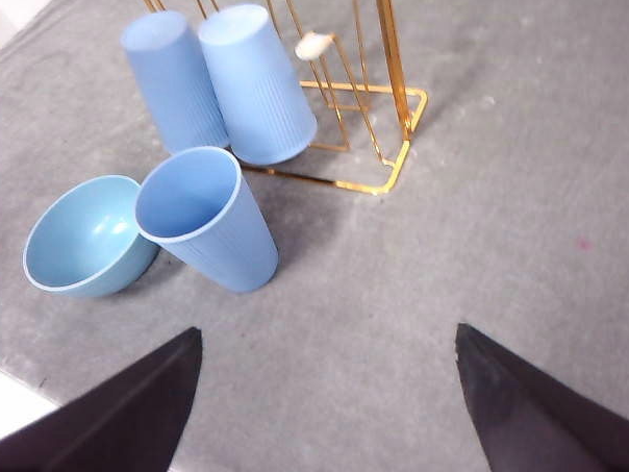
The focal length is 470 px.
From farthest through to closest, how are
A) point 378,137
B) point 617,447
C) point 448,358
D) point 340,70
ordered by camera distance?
point 340,70, point 378,137, point 448,358, point 617,447

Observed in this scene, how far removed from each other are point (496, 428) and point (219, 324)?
1.047ft

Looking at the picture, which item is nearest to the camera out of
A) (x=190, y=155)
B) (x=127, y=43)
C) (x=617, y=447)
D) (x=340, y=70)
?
(x=617, y=447)

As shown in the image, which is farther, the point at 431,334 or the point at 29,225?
the point at 29,225

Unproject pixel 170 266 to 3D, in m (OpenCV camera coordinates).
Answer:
(-0.135, 0.028, 0.444)

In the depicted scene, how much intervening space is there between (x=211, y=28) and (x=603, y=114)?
0.328 m

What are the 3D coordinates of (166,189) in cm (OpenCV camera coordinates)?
(-11.3, -3.6, 36.0)

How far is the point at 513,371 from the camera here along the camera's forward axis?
3.68 inches

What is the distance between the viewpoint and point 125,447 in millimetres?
88

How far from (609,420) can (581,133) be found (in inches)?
14.69

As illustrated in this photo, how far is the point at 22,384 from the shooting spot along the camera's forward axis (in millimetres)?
422

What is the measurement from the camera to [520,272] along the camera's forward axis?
339 mm

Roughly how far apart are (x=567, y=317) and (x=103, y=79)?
25.39 inches

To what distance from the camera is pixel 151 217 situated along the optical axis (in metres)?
0.345

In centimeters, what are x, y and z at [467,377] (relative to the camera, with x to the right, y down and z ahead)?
(3.6, 3.4, 11.2)

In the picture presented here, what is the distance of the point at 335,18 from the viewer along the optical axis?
580 millimetres

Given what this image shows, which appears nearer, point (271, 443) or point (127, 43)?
point (271, 443)

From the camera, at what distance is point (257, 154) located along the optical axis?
16.30 inches

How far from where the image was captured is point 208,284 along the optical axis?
419 millimetres

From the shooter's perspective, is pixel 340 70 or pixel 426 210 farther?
pixel 340 70

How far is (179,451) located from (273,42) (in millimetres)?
311

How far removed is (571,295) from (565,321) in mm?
20

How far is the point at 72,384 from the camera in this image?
0.404 meters
